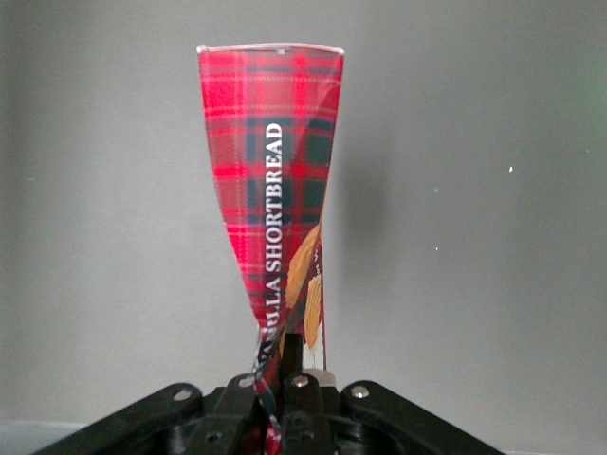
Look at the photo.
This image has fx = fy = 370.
Which is closer to the camera if you compare point (439, 134) and point (236, 433)?

Point (236, 433)

How far is point (48, 80) from where the picture was taken?

17.9 inches

Along the viewing direction, how far away is point (51, 419)?

20.6 inches

How far does point (402, 36) lie from the point of view of this shot?

18.6 inches

What's the camera depth reading for point (165, 379)?

20.7 inches

What distance separates point (156, 178) from the camera?

18.9 inches

